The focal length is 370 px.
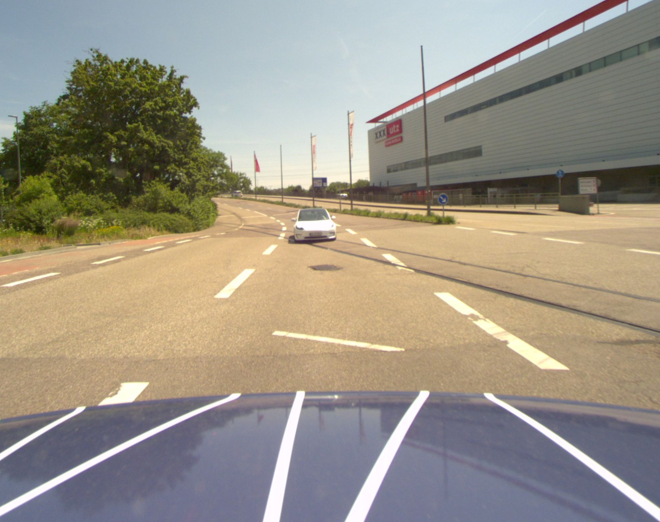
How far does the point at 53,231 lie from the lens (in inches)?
788

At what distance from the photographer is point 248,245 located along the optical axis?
16047mm

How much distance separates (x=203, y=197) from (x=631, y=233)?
25690 mm

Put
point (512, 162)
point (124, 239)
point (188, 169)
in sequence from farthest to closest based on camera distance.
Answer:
point (512, 162)
point (188, 169)
point (124, 239)

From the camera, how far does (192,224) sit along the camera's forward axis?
2611cm

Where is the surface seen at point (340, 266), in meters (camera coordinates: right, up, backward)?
(0.20, -0.10, -9.95)

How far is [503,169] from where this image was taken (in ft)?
255

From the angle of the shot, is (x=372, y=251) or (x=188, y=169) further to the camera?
(x=188, y=169)

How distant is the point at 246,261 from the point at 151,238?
40.4 ft

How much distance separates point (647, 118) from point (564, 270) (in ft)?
206

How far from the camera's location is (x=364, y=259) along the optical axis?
1121 cm

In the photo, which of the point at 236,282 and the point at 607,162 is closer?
the point at 236,282

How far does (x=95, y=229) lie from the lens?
1800 centimetres

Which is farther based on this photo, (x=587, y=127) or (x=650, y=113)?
(x=587, y=127)

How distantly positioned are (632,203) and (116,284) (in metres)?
52.6

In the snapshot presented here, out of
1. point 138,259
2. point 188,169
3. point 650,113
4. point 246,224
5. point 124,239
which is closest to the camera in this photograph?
point 138,259

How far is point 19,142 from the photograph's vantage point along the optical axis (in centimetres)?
4305

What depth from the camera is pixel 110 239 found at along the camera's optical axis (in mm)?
18393

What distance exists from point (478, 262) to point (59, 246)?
17.6 metres

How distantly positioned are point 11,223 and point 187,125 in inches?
560

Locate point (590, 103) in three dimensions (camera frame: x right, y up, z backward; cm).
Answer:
(4152, 2544, -5947)

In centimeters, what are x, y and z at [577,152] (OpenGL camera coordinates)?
(4100, 1847, -6299)

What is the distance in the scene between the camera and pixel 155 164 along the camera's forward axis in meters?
30.0
